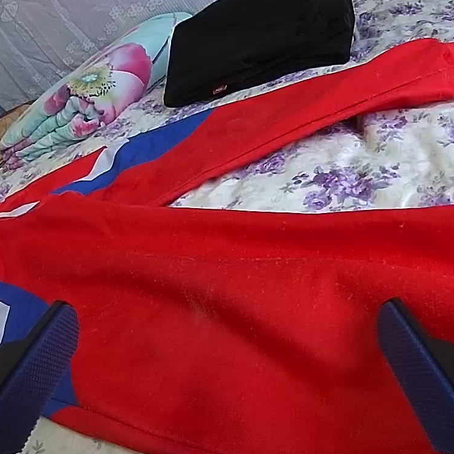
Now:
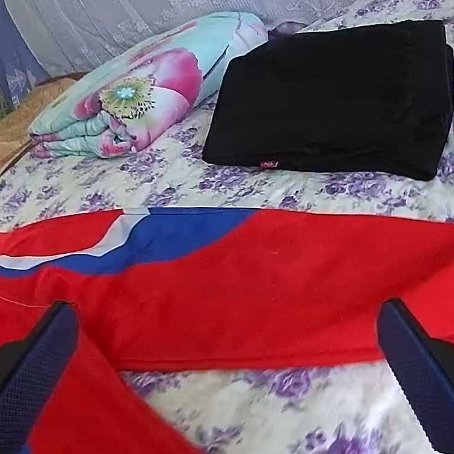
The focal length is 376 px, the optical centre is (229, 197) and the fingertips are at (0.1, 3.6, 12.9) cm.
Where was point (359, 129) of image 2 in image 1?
[282, 41]
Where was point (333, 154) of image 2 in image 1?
[266, 65]
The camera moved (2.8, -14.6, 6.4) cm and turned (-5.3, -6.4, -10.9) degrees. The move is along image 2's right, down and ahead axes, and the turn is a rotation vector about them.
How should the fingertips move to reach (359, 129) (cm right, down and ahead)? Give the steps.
Match in image 1: (282, 41)
Lens distortion: too large to triangulate
Estimated depth: about 33.4 cm
Right of the camera: about 12.2 cm
Down from the camera: about -6.4 cm
Offset = (right, down, depth) - fingertips = (12.2, -6.4, 33.4) - (0.1, 3.6, 12.9) = (12.1, -10.0, 20.5) cm
Between the fingers? no
